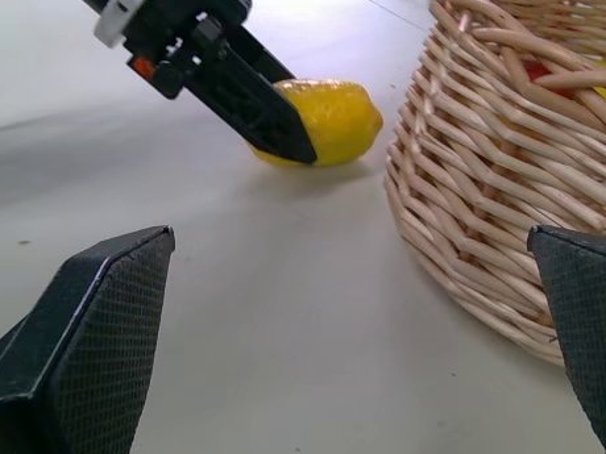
### What's the distance from my viewpoint to the spot at pixel (x=370, y=167)? Round it. Reply in plain English.
Depth: 28 cm.

### What's the distance from my viewpoint to the spot at pixel (x=82, y=270)? Round it. Reply in plain English.
Depth: 7 cm.

### What's the distance from my viewpoint to the spot at pixel (x=488, y=198)? Round it. Reply in plain English.
Depth: 18 cm.

### What's the distance from my viewpoint to the spot at pixel (x=515, y=329)? Round it. Reply in plain English.
Depth: 19 cm.

### What's the distance from my viewpoint to the spot at pixel (x=451, y=209)? Round it. Reply in plain English.
Depth: 20 cm.

### What's the distance from my viewpoint to the spot at pixel (x=314, y=265)? Round it. Reply in plain English.
Depth: 23 cm.

